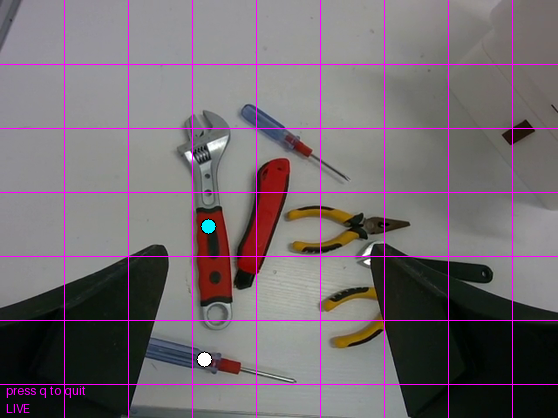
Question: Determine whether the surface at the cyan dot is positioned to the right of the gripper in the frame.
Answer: no

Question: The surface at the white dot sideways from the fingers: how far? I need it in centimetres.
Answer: left 7.1 centimetres

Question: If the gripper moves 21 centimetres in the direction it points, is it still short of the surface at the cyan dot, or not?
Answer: no

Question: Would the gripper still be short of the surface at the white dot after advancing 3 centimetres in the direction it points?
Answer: no

